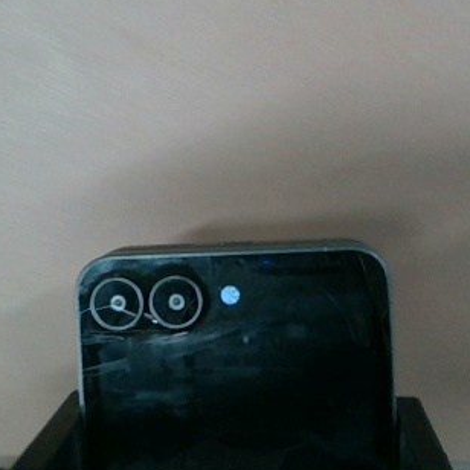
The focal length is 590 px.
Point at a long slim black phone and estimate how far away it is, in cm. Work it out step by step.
Location: (238, 406)
Edge pixels: (81, 404), (392, 396)
Span in pixels = √((392 − 81)² + (404 − 396)²) = 311 px
True span ≈ 7.1 cm
Distance = focal length × true span / span in pixels = 590 × 7.1 / 311 = 13.5 cm
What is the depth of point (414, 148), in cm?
19.6
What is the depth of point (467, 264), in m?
0.203
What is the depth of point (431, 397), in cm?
20.6
